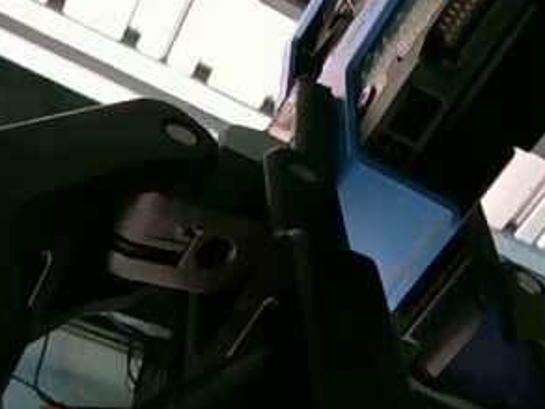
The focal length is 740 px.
**depth from camera for the spot at pixel (163, 34)
Give it in centimeters. Just the number.**
38.3

**Can you tell how far the spot at pixel (318, 163) is from the camera? Give it in centimeters. Just the number.**
12.7

**farther from camera: the spot at pixel (187, 92) or the spot at pixel (486, 47)?**
spot at pixel (187, 92)

**Can you tell how far the spot at pixel (307, 157) is from the camera? Give it in centimeters. Just the number.**
12.6

